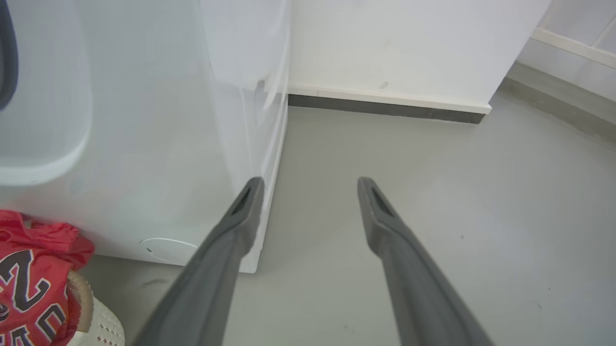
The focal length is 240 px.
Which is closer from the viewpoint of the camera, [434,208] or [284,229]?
[284,229]

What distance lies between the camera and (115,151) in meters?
0.201

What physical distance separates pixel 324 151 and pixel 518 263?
519mm

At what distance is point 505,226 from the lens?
0.549 meters

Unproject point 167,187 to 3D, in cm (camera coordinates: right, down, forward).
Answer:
(-14.0, 1.7, 23.7)

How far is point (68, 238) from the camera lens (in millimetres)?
306

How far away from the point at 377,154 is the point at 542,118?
779 mm

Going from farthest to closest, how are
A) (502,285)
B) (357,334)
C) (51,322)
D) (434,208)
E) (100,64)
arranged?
(434,208) → (502,285) → (357,334) → (51,322) → (100,64)

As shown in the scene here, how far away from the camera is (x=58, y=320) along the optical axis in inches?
10.30

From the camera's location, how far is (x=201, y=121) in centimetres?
17.5

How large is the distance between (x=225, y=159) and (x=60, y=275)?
27.3cm

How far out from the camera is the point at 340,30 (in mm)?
666

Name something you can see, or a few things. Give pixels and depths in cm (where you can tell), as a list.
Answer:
- jersey (29, 288)
- dark baseboard (385, 108): 81.3 cm

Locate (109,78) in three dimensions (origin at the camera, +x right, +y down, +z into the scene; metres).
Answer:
(-0.130, -0.060, 0.152)

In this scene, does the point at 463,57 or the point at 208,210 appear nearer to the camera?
the point at 208,210

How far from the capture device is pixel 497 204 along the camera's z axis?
592 mm

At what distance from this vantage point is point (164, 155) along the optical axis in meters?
0.203

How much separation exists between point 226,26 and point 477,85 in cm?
83.0
